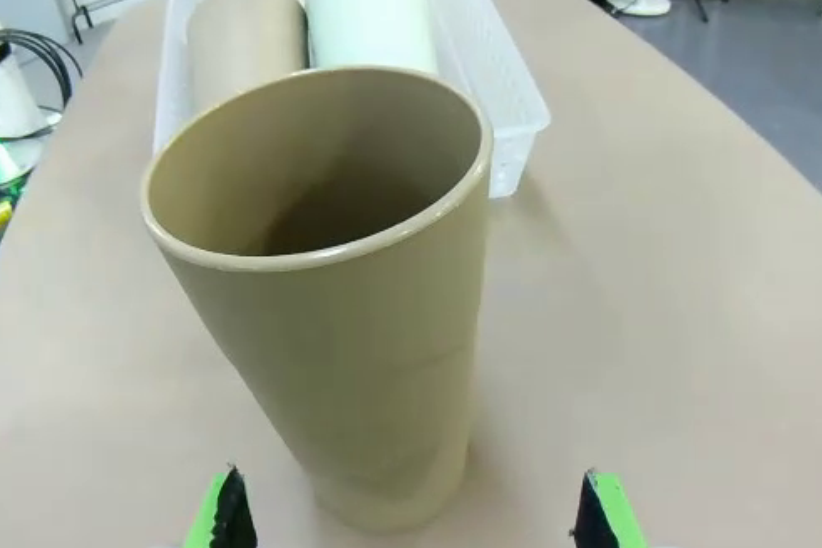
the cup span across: 7.4 cm
